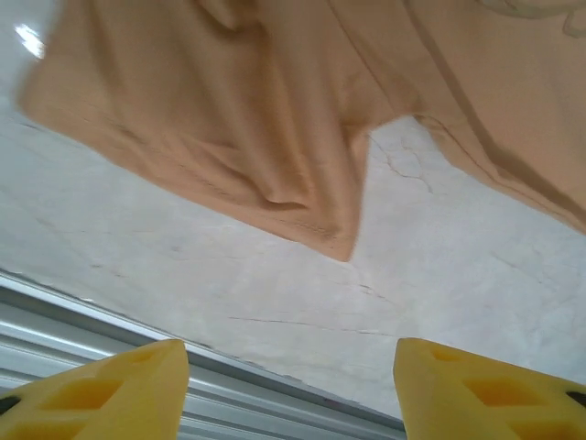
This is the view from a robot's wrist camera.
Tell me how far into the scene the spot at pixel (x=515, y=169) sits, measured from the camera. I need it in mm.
168mm.

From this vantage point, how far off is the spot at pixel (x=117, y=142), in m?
0.131m.

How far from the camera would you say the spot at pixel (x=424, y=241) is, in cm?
18.8cm.

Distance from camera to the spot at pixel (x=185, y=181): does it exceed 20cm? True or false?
False.

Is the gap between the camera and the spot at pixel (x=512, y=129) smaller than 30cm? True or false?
True.

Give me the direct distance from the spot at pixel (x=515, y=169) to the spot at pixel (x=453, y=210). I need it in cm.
3.3cm.

